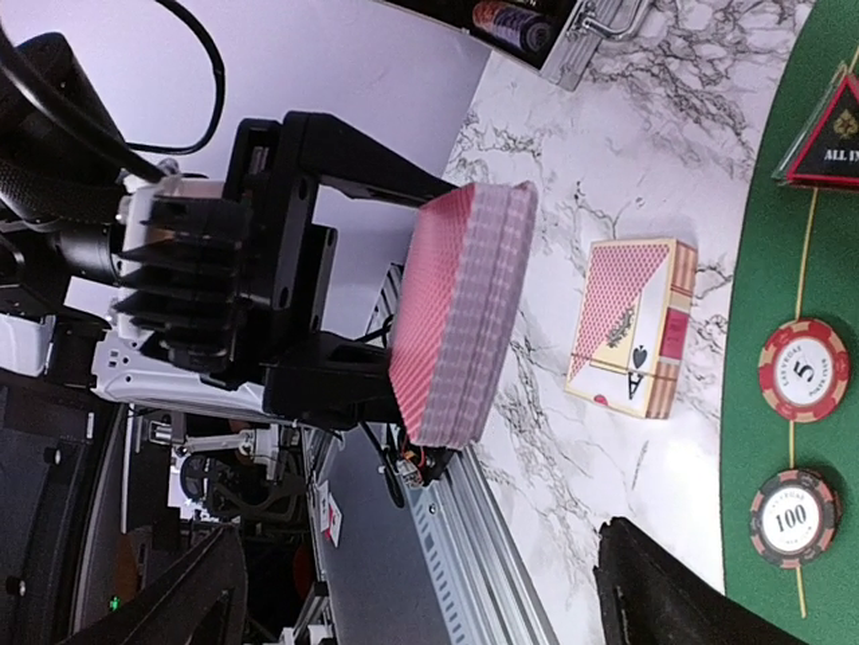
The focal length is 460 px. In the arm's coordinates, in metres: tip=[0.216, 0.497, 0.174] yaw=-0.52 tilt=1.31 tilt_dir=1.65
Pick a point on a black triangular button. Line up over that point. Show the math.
Black triangular button: pixel (810, 167)
Where the gripper would land: (750, 505)
Gap right in the picture ≈ 0.081 m
Gap up in the picture ≈ 0.126 m
Picture right, in the arm's axes = (cos(yaw), sin(yaw)) = (cos(-0.52), sin(-0.52)) = (0.868, -0.497)
Picture up, in the arm's axes = (-sin(yaw), cos(yaw)) = (0.497, 0.868)
Move = gap right × picture right + gap up × picture up = 0.081 × (0.868, -0.497) + 0.126 × (0.497, 0.868) = (0.133, 0.069) m
Target = tip + move = (0.216, 0.497) + (0.133, 0.069) = (0.349, 0.566) m
Distance to move = √(0.133² + 0.069²) = 0.150 m
Already lined up (within 0.02 m)? 0.150 ≥ 0.02, so no
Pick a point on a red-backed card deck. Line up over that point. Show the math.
Red-backed card deck: pixel (639, 285)
Where the gripper would land: (750, 505)
Gap right in the picture ≈ -0.025 m
Gap up in the picture ≈ 0.118 m
Picture right, in the arm's axes = (cos(yaw), sin(yaw)) = (cos(-0.52), sin(-0.52)) = (0.868, -0.497)
Picture up, in the arm's axes = (-sin(yaw), cos(yaw)) = (0.497, 0.868)
Move = gap right × picture right + gap up × picture up = -0.025 × (0.868, -0.497) + 0.118 × (0.497, 0.868) = (0.037, 0.115) m
Target = tip + move = (0.216, 0.497) + (0.037, 0.115) = (0.253, 0.612) m
Distance to move = √(0.037² + 0.115²) = 0.121 m
Already lined up (within 0.02 m)? 0.121 ≥ 0.02, so no
